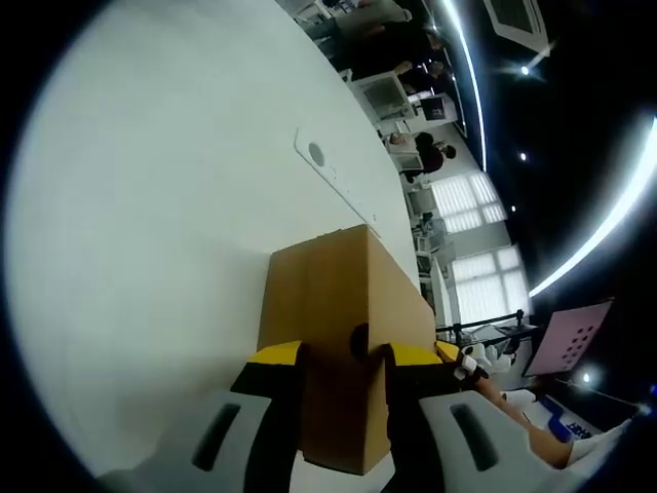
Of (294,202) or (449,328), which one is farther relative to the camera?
(449,328)

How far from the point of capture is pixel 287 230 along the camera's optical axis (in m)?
0.212

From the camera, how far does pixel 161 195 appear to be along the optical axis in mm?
102

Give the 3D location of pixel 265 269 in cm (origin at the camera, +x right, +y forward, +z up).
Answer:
(-6.4, 17.3, -1.8)

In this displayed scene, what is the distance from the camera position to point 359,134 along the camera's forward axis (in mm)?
574

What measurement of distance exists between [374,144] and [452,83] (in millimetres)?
5318

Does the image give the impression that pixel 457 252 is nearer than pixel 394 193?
No

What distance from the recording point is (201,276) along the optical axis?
0.398 ft

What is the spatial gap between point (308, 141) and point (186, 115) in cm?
19.7

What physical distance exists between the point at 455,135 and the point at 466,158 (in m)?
0.938

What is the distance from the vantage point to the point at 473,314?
395.2 cm

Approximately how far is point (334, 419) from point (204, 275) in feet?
0.394

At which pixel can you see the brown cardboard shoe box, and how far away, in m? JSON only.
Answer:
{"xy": [343, 309], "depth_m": 0.120}

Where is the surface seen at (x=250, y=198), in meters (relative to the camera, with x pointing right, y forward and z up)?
(-0.080, 0.176, 0.044)

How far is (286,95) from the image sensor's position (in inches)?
10.38

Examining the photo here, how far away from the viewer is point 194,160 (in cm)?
12.7

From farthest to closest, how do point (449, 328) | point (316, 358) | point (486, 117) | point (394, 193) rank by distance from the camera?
point (486, 117)
point (449, 328)
point (394, 193)
point (316, 358)

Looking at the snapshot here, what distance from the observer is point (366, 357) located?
10.0 centimetres
